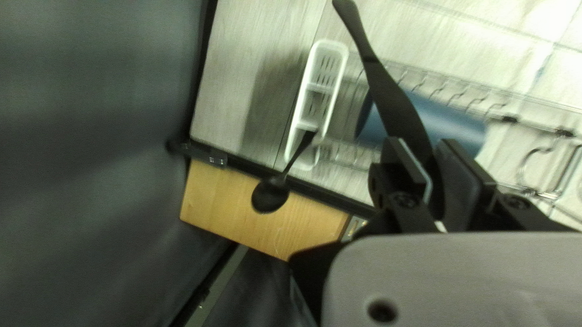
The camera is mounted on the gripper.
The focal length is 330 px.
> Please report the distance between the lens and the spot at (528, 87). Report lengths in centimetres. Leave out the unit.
41.0
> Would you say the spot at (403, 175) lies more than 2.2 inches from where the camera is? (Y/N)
Y
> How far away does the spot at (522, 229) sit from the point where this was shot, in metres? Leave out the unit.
0.101
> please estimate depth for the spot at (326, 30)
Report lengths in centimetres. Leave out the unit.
42.7
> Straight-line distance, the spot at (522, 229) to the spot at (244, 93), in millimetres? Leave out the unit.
411
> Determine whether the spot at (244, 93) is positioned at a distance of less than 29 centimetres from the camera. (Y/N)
N
